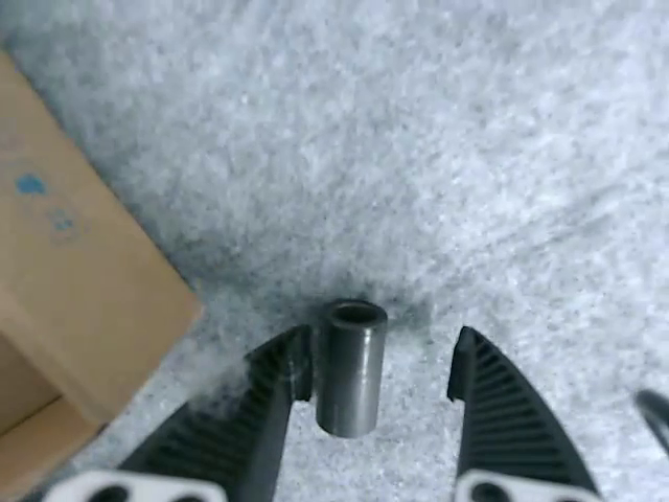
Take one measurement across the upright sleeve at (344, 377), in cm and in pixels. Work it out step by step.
Real size ≈ 3.7 cm
Endpoints: (338, 437), (353, 300)
Apparent size = √((353 - 338)² + (437 - 300)²) = 138 px
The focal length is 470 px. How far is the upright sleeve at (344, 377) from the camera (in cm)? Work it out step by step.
Distance from the camera = focal length × real size / apparent size = 470 × 3.7 / 138 = 12.6 cm
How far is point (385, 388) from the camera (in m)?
0.144
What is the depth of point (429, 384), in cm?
14.3
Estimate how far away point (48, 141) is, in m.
0.113
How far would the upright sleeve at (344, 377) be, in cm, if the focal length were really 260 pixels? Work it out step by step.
Distance from the camera = focal length × real size / apparent size = 260 × 3.7 / 138 = 7.0 cm
